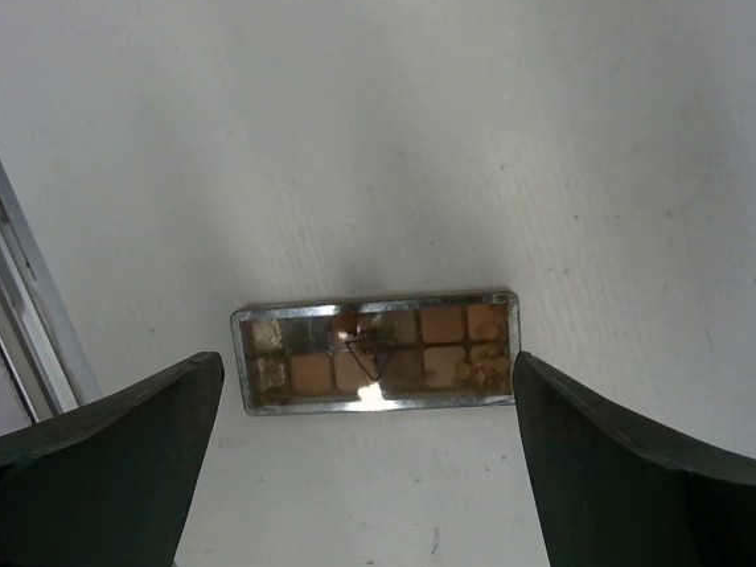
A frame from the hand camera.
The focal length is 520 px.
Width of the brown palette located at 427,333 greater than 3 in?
no
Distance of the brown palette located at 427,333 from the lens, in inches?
about 9.1 in
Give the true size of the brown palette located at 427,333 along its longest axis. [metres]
about 0.129 m
